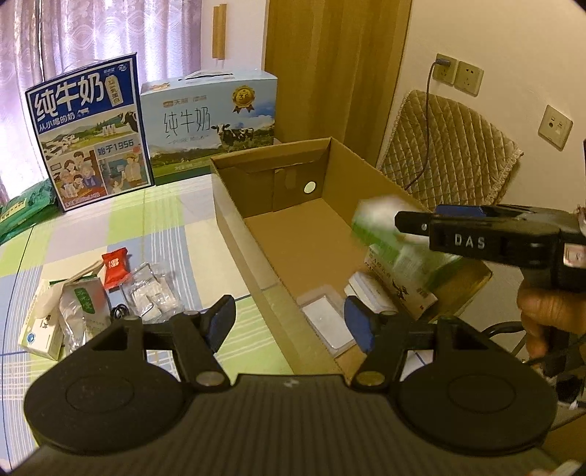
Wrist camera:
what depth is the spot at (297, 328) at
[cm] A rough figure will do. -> 22 cm
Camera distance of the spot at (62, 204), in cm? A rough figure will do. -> 42 cm
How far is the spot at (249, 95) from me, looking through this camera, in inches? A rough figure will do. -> 19 in
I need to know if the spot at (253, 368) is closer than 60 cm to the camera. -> yes
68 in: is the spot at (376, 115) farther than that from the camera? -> no
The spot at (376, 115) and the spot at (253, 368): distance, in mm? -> 888 mm
